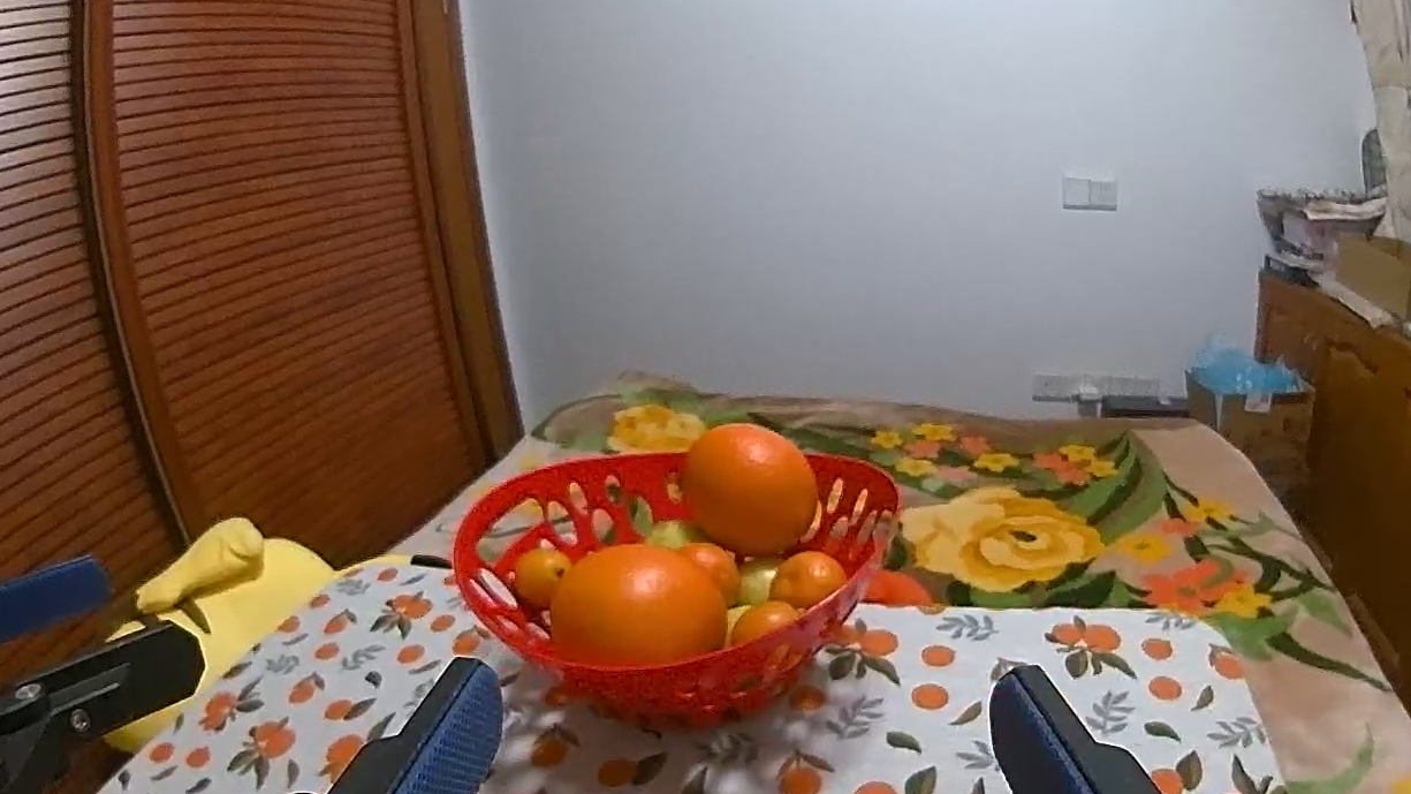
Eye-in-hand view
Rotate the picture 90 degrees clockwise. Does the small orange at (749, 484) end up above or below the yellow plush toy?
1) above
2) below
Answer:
2
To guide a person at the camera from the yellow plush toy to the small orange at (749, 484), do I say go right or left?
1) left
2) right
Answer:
2
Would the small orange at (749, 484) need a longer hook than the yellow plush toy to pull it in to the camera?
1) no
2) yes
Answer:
1
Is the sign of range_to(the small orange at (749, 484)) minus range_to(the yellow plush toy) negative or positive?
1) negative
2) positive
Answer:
1
